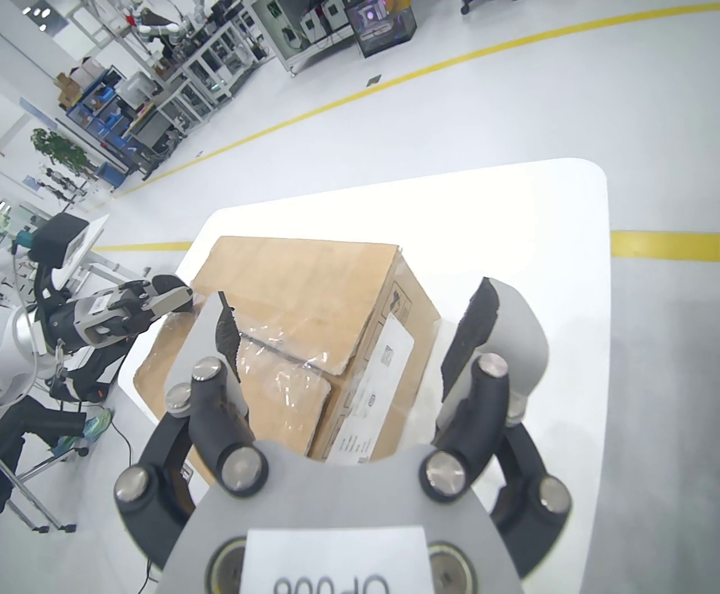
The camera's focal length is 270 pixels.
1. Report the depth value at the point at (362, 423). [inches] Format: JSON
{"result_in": 8.8}
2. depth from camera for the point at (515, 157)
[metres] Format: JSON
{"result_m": 1.136}
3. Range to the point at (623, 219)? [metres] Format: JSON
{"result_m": 0.815}
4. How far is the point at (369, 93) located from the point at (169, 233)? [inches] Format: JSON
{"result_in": 93.3}
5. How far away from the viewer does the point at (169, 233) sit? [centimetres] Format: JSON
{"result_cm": 279.5}
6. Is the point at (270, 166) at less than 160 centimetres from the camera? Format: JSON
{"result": false}
